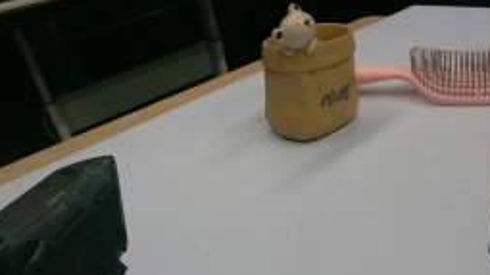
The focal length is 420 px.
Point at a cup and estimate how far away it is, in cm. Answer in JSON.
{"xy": [310, 81], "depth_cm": 32.8}
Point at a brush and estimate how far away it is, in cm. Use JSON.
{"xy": [477, 72], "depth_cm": 37.3}
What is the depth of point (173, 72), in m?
1.86
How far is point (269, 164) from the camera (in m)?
0.34
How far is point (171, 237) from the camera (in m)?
0.28
